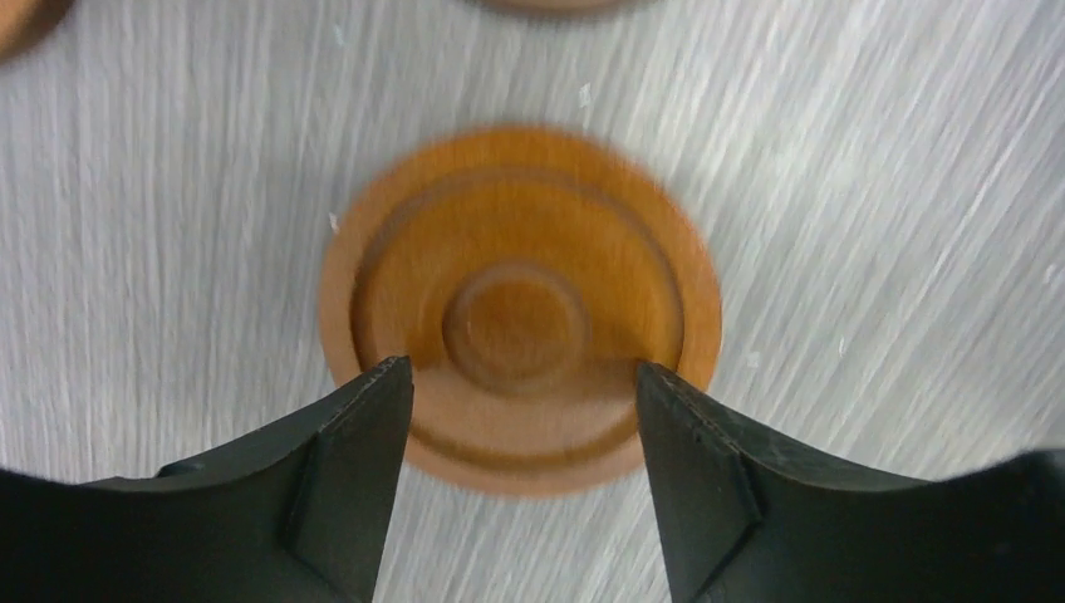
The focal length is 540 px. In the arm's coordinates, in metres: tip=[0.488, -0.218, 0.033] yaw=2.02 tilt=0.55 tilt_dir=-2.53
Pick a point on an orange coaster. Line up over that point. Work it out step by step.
Orange coaster: at (521, 302)
Spot straight below the gripper: (525, 362)
Error right in the image ≈ -0.001 m
Error up in the image ≈ 0.018 m
Image right, in the arm's axes = (cos(yaw), sin(yaw)) = (cos(2.02), sin(2.02)) = (-0.434, 0.901)
Image up, in the arm's axes = (-sin(yaw), cos(yaw)) = (-0.901, -0.434)
Move = error right * image right + error up * image up = -0.001 * (-0.434, 0.901) + 0.018 * (-0.901, -0.434) = (-0.016, -0.009) m
New position = tip + move = (0.488, -0.218) + (-0.016, -0.009) = (0.472, -0.227) m
Distance to move = sqrt((-0.016)^2 + (-0.009)^2) = 0.018 m
Lined up before moving (within 0.02 m)? 0.018 < 0.02, so yes
